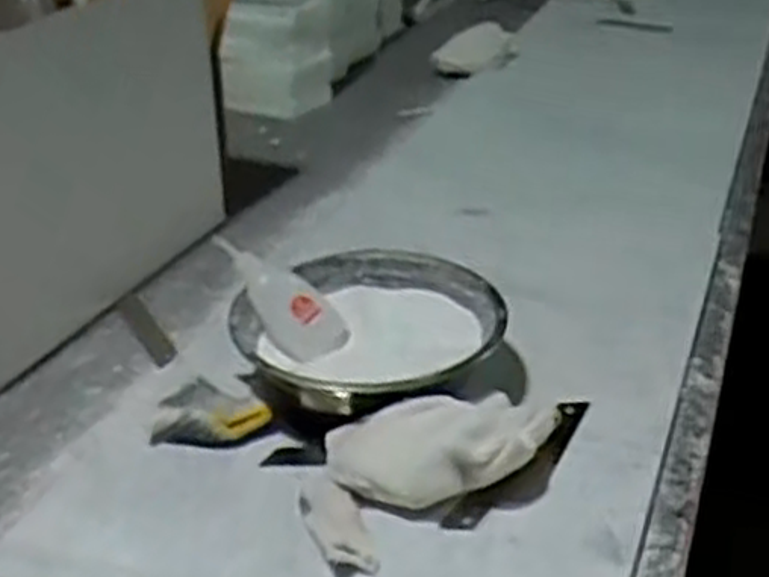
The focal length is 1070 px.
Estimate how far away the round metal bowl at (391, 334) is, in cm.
66.3
